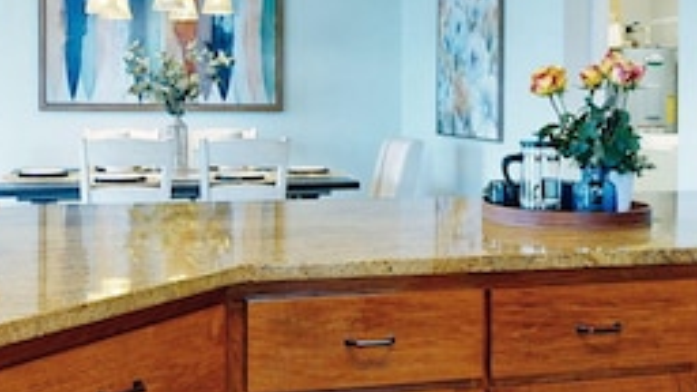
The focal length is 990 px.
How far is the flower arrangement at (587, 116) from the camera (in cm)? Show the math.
Edges: (610, 50), (610, 173)
Physical span ≈ 28.5 cm
Apparent span = 173 − 50 = 123 px
Depth = focal length × physical span / apparent span = 990 × 28.5 / 123 = 229.4 cm
